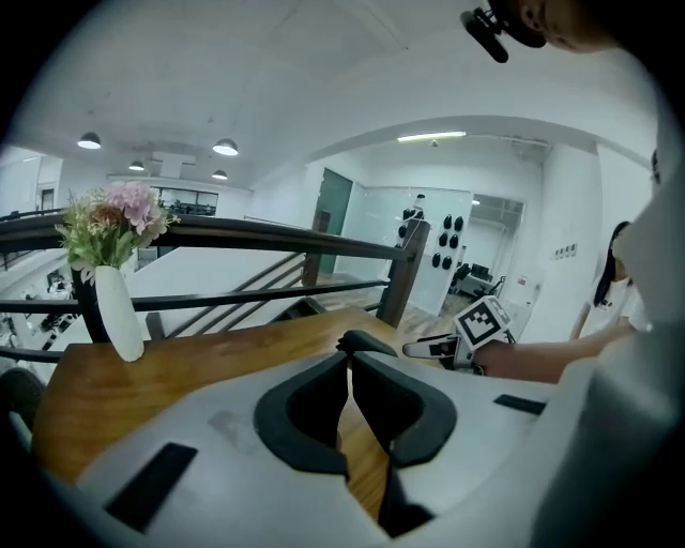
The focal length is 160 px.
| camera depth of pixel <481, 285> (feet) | 14.2 |
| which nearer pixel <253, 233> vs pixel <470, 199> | pixel <253, 233> |
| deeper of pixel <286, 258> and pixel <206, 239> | pixel <286, 258> |
